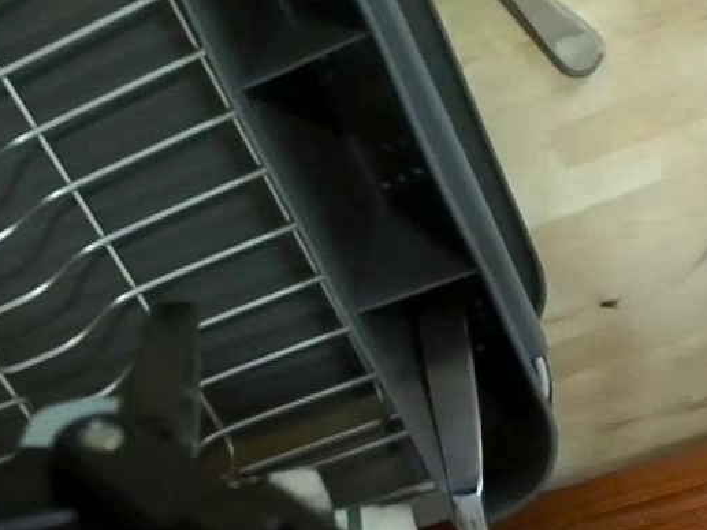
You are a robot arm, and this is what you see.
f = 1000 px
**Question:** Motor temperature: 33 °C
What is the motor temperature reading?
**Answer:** The motor temperature reads 33 °C.

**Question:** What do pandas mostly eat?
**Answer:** Bamboo

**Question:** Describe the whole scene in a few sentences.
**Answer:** A dark grey dish rack with metal wires sits on a light wooden surface, with a divided cutlery holder along its side. A metal utensil stands in one compartment, and the end of another lies on the wood near the top. Part of a dark gripper shows at the lower left.

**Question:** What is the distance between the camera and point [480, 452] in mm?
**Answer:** 406 millimetres

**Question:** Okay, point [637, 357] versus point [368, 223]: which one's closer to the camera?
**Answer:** Point [368, 223]

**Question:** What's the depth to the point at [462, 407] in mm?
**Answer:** 413 millimetres

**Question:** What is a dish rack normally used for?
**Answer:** Holding washed dishes while they dry

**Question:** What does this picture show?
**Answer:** It shows a close view from above of a wire dish rack and its cutlery holder on a wooden surface.

